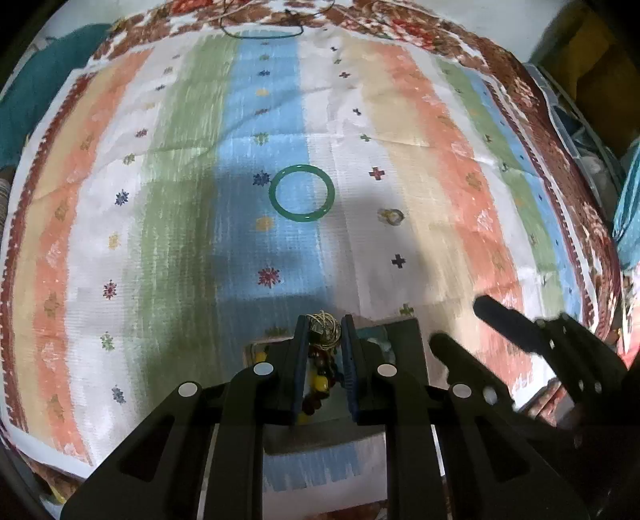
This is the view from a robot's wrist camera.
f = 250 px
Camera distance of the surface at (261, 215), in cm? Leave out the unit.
25.6
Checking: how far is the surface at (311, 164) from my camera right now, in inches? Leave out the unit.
11.1
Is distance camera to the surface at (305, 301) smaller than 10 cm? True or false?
False
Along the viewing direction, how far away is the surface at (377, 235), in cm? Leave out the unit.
27.4
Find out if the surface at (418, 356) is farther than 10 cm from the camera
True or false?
True
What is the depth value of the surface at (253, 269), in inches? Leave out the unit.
9.4
